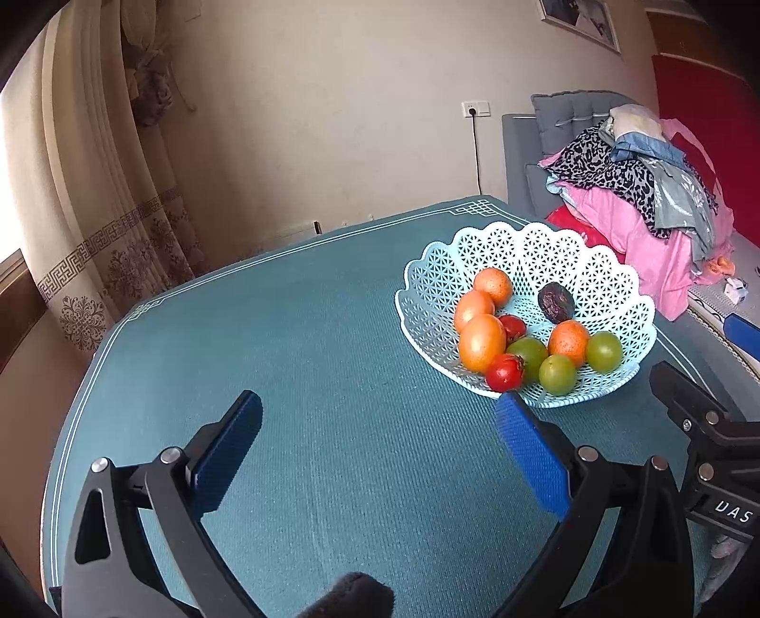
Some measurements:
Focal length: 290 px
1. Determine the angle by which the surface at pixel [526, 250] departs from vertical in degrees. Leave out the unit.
35
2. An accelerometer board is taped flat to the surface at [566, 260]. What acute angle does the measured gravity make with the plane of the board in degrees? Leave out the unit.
36
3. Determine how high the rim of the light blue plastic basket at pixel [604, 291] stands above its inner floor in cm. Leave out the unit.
5.4
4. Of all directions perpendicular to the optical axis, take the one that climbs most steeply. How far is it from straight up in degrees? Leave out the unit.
38
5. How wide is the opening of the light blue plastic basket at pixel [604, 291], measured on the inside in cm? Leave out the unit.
21.0
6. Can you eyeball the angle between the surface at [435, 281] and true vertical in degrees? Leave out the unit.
40
